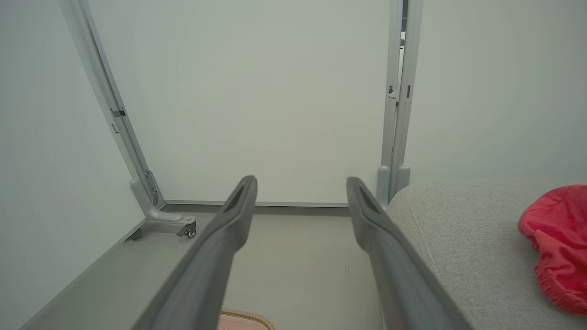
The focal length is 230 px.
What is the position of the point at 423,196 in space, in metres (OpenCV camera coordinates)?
(0.248, 0.063, 0.426)

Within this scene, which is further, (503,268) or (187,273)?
(503,268)

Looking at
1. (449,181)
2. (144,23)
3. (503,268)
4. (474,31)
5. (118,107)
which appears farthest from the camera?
(118,107)

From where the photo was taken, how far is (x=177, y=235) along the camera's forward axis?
3.006ft

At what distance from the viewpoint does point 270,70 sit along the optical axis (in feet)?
2.33

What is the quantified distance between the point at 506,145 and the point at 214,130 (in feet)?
3.17

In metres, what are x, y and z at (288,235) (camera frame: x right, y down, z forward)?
(-0.015, 0.273, 0.854)

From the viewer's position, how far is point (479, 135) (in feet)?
2.22

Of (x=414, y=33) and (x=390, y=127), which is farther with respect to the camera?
(x=390, y=127)

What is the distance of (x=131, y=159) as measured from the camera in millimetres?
854

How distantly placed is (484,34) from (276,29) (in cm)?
56.4

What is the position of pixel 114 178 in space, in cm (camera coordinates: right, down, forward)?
(-62.6, 5.4, 77.6)

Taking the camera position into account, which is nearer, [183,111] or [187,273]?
[187,273]

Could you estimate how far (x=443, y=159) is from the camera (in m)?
0.73

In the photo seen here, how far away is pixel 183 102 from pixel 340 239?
747 millimetres

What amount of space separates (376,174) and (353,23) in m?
0.48

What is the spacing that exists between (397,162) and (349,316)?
1.592 ft

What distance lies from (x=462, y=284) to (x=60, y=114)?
971 mm

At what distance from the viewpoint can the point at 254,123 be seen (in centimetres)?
79.4

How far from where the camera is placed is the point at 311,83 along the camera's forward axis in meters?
0.70

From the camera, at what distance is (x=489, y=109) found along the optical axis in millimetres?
642

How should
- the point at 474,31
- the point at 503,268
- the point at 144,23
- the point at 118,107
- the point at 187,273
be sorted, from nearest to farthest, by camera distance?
the point at 187,273, the point at 503,268, the point at 474,31, the point at 144,23, the point at 118,107

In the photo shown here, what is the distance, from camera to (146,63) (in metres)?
0.77
